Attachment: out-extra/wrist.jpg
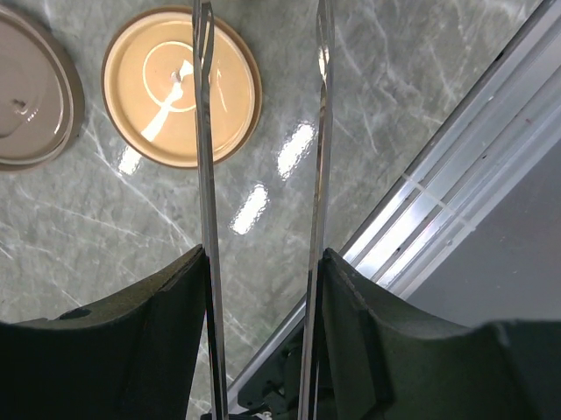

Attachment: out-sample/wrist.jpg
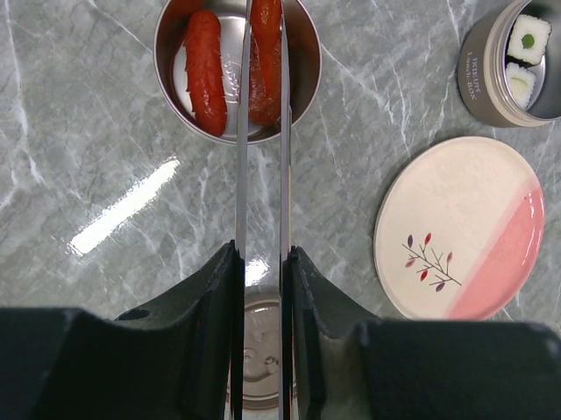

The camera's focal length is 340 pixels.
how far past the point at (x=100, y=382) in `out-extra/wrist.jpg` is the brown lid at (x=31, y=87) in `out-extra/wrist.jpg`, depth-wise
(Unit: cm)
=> 18.2
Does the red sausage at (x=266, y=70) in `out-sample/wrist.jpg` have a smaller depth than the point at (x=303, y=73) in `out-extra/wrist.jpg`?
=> yep
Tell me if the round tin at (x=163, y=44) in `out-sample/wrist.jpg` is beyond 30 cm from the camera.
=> nope
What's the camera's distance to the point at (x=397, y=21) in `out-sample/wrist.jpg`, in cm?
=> 32.1
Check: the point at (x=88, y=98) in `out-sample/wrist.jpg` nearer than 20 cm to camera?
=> nope
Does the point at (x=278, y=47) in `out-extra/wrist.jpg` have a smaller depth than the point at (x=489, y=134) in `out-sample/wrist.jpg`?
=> yep
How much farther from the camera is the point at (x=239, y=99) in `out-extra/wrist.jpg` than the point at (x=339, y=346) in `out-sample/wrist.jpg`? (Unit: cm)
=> 20.9
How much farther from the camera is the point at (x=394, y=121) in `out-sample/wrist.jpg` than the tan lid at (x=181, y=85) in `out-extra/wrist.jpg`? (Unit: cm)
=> 9.2
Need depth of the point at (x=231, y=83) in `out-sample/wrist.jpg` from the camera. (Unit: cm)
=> 28.8
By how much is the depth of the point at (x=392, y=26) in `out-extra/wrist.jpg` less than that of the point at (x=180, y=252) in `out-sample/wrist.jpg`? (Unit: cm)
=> 5.7
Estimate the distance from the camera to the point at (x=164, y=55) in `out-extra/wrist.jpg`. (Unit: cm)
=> 23.6
